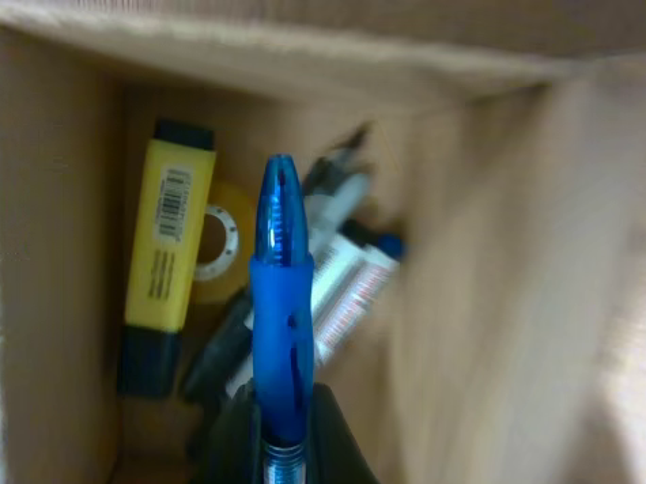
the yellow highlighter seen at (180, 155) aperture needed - 0.025m.
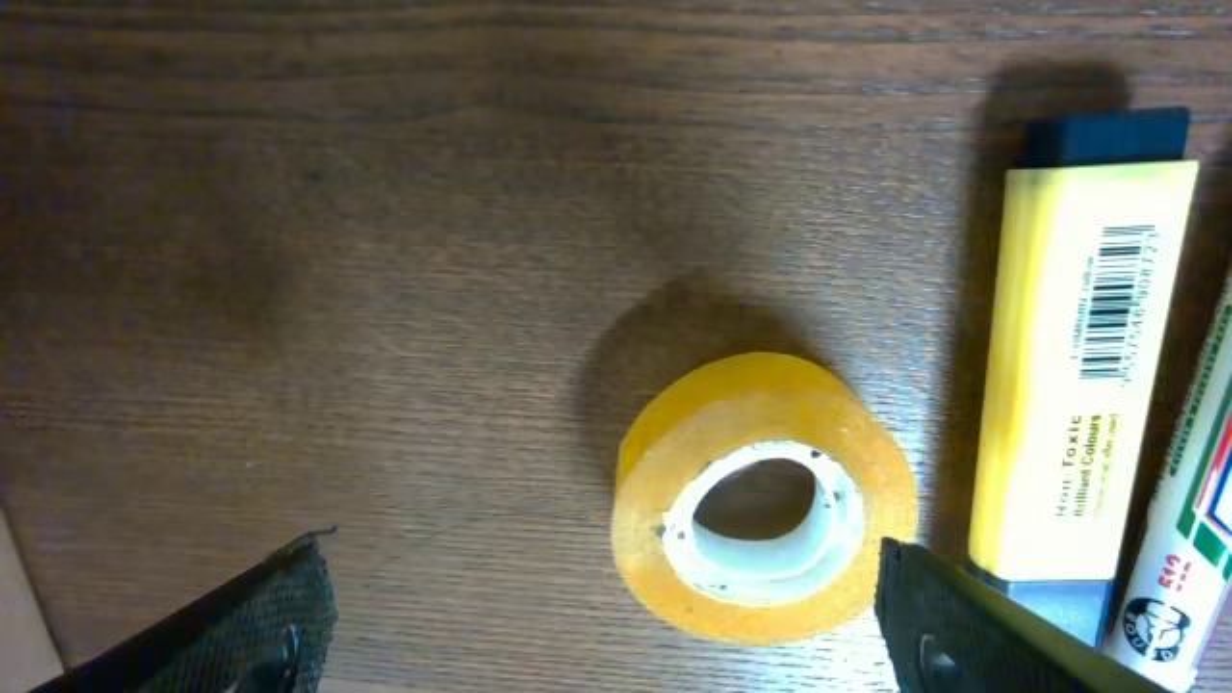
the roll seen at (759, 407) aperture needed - 0.055m.
